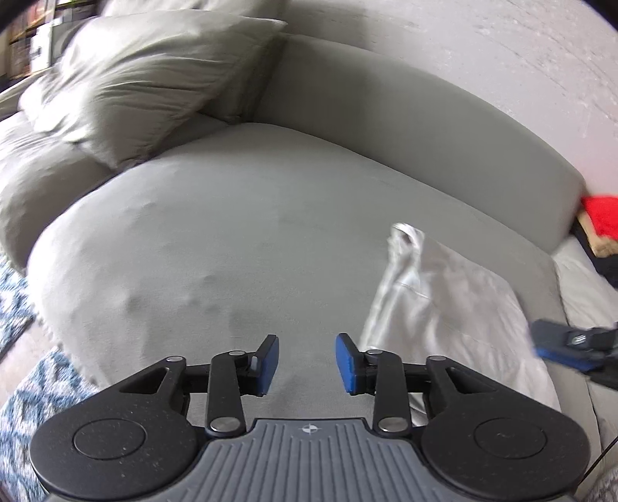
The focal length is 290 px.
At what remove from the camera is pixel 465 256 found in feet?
1.30

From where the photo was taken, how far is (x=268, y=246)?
291 millimetres

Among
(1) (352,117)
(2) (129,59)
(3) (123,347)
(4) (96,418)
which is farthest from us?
(1) (352,117)

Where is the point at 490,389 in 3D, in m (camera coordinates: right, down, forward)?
(0.054, 0.035, 0.070)

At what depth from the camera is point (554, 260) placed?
52.4 centimetres

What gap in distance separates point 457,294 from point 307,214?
0.21m

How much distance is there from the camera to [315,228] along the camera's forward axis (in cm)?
33.9

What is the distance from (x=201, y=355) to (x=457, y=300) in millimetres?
282

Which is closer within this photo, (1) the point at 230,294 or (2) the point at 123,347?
(2) the point at 123,347

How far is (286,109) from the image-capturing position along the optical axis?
2.041 feet

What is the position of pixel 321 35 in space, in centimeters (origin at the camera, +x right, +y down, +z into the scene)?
(2.7, -68.1, 61.6)

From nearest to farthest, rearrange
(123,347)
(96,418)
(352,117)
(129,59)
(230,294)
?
(96,418)
(123,347)
(230,294)
(129,59)
(352,117)

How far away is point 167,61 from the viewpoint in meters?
0.39

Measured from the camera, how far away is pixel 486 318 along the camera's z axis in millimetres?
303

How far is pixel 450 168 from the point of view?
1.872 feet

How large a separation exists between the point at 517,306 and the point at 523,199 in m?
0.37

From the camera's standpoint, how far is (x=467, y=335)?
0.27 m

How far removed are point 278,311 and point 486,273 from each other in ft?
1.08

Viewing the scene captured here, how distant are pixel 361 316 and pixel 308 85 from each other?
60.1 cm

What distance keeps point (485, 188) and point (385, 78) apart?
34.7 centimetres

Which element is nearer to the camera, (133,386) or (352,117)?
(133,386)

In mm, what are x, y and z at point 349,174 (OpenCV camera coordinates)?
(66, -173, 485)

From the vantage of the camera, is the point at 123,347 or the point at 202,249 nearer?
the point at 123,347
